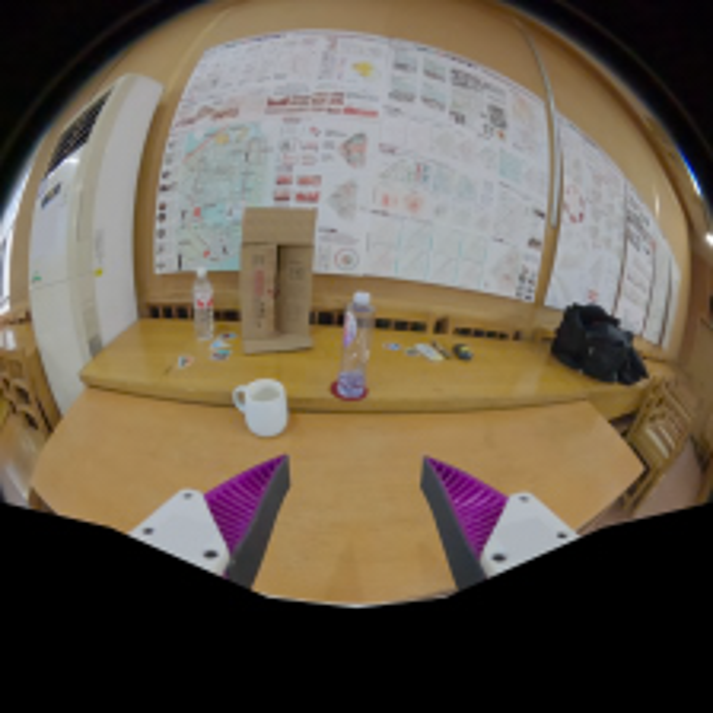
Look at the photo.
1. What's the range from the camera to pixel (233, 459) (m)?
About 0.477 metres
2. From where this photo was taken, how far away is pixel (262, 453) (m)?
About 0.505 metres
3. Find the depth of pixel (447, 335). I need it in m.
About 1.096 metres
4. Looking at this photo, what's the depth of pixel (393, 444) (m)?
About 0.580 metres
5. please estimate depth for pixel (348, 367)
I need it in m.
About 0.600 metres
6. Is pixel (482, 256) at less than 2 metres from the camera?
Yes
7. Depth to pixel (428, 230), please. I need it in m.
About 0.942 metres
